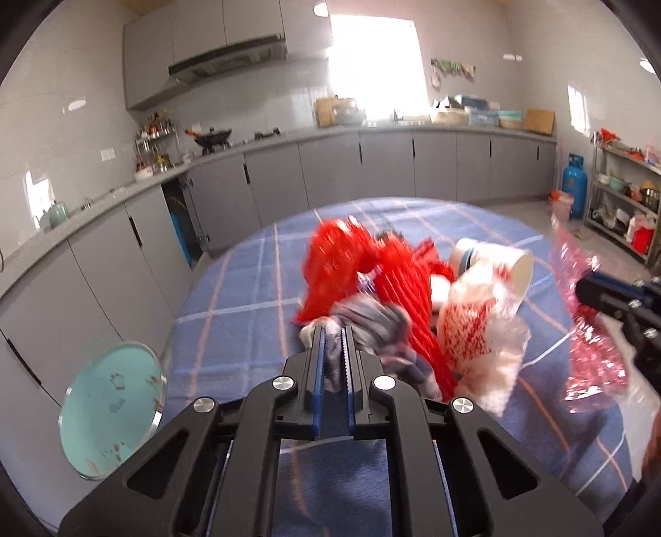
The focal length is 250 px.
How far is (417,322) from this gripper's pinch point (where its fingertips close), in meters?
0.065

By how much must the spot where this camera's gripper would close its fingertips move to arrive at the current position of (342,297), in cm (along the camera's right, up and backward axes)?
(0.8, 1.8, -3.7)

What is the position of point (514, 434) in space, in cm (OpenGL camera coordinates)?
(12.5, -11.1, -11.2)

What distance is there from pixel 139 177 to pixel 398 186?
1.907m

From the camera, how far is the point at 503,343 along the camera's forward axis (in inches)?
4.57

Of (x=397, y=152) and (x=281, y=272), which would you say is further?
(x=397, y=152)

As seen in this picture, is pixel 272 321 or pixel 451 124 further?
pixel 451 124

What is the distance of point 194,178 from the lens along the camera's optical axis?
1528mm

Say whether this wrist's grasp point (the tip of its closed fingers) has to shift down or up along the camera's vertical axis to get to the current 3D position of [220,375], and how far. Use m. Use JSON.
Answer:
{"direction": "down", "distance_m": 0.058}

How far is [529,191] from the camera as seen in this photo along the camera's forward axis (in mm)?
2061

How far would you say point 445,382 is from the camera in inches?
5.65

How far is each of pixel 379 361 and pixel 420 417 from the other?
0.117ft

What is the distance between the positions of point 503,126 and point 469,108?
41.7cm

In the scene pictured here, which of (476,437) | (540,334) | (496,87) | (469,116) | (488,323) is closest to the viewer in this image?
(476,437)

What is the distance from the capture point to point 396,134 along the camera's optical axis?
162.7 centimetres

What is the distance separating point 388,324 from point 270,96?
232.3cm

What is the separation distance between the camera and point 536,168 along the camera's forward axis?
6.360 feet

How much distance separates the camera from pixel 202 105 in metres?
1.684

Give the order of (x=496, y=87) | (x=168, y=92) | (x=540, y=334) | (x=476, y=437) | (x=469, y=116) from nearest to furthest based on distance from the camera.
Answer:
(x=476, y=437), (x=540, y=334), (x=168, y=92), (x=469, y=116), (x=496, y=87)

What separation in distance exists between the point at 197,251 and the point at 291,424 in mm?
2016

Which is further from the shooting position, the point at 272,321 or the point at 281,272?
the point at 281,272

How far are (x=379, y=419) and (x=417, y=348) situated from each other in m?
0.094

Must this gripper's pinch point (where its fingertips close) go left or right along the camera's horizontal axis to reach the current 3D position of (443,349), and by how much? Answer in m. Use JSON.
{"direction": "right", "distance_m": 0.071}

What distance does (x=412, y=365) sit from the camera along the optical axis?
129mm

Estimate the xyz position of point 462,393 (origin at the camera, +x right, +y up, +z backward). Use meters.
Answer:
(0.085, -0.079, -0.135)

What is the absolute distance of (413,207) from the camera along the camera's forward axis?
502 mm

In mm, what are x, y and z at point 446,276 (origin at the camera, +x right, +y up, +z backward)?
(119, -5, -244)
